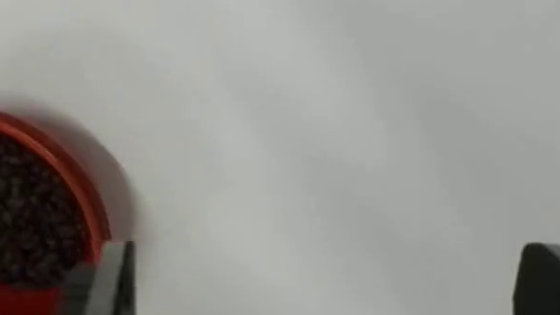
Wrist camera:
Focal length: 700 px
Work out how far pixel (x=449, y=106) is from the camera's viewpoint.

around 40.6 cm

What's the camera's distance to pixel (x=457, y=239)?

around 44.1 cm

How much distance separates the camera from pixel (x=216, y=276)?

around 47.9 cm

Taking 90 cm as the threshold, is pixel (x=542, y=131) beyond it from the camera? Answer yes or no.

no

